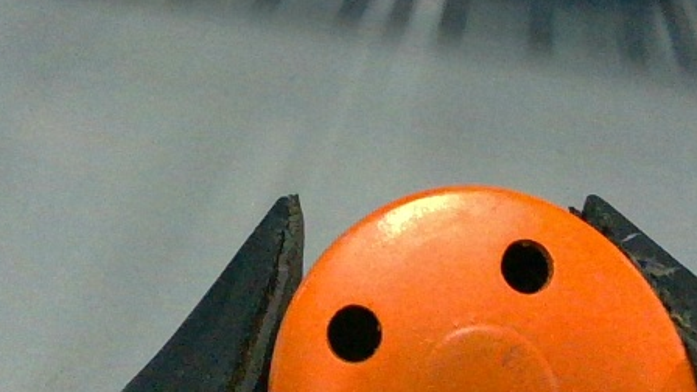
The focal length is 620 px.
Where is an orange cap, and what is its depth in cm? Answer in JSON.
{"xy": [470, 330], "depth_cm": 6.7}
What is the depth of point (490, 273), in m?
0.070
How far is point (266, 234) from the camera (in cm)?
8.3
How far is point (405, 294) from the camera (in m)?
0.069
